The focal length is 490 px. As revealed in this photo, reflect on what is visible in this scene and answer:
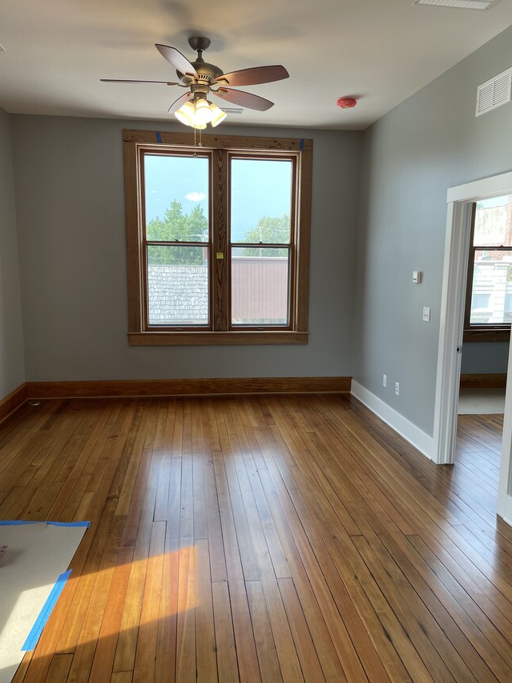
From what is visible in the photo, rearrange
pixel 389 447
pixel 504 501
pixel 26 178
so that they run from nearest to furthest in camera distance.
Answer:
1. pixel 504 501
2. pixel 389 447
3. pixel 26 178

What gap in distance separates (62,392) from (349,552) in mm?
3867

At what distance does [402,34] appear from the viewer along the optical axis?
3.08 meters

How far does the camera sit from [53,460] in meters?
3.82

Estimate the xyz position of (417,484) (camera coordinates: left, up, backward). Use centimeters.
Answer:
(-115, -101, -348)

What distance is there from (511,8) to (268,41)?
1.43 metres

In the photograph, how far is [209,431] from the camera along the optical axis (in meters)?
4.48

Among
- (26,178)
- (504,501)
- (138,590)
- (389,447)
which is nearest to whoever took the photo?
(138,590)

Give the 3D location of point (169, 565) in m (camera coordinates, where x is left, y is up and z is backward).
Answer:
(0.44, -1.14, -2.50)

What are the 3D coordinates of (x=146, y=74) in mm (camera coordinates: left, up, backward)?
(857, 2084, -3840)

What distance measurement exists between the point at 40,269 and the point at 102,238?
0.73 meters

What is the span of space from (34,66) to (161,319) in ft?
8.77

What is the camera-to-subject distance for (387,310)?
4.83 meters

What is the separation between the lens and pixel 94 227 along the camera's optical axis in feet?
17.2

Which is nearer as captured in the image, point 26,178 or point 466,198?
point 466,198

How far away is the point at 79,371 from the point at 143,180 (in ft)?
7.21

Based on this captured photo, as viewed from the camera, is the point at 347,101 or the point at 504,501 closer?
the point at 504,501

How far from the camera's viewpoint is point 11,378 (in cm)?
498

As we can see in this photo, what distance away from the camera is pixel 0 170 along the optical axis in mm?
4709

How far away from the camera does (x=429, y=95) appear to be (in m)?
3.94

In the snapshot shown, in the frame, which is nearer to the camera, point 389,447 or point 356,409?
point 389,447

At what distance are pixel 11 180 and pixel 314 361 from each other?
3777 millimetres

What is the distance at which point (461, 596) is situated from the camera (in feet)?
7.52
